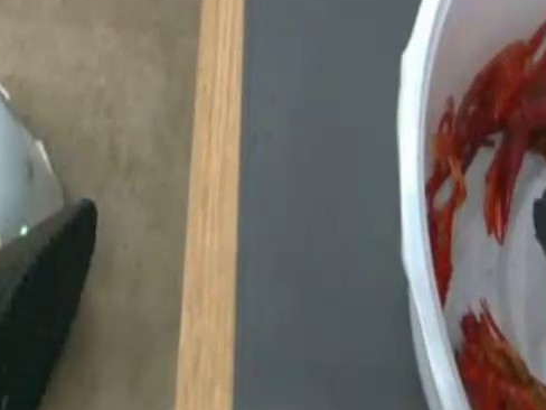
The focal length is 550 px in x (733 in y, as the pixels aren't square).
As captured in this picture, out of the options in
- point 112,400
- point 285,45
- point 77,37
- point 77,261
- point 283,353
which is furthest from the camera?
point 77,37

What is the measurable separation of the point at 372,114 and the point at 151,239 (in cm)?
84.8

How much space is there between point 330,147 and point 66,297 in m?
0.159

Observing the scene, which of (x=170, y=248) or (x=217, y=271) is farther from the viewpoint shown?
(x=170, y=248)

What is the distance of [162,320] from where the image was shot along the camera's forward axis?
3.344 feet

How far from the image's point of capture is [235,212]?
0.798ft

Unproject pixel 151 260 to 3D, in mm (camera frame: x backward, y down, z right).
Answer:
(-1041, 79, -231)

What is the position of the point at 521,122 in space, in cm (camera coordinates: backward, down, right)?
(-22.4, -2.6, 10.3)

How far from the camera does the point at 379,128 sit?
250 millimetres

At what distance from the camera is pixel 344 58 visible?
0.258m

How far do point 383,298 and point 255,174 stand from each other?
0.069 m

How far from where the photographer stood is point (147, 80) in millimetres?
1111

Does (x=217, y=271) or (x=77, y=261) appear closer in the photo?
(x=77, y=261)

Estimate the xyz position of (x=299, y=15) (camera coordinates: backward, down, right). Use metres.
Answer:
(-0.264, -0.070, 0.013)

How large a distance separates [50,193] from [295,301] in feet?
2.582

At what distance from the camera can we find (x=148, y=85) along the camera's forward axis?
3.638ft

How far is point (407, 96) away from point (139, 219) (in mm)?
951

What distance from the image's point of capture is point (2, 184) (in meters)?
0.818

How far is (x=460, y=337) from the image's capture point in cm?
22.5

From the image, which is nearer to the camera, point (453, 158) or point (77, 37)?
point (453, 158)

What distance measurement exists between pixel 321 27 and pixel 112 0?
3.263 ft

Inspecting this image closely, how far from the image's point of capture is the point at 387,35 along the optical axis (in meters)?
0.261

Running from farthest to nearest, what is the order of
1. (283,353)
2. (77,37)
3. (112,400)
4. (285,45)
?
1. (77,37)
2. (112,400)
3. (285,45)
4. (283,353)
